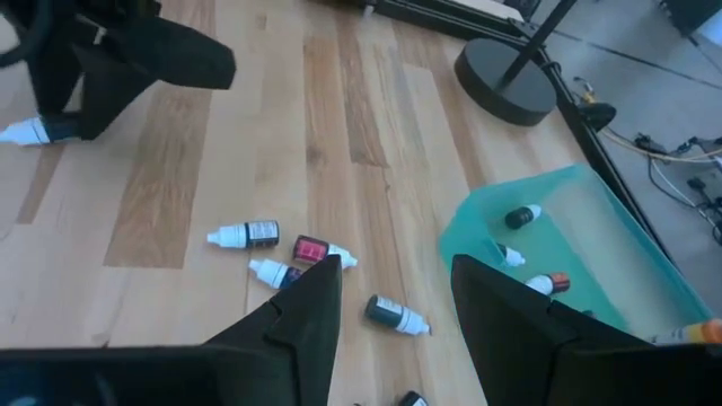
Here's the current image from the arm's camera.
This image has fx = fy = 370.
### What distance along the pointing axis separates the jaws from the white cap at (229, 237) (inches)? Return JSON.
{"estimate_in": 5.3}

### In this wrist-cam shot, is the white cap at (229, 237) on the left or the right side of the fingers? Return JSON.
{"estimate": "left"}

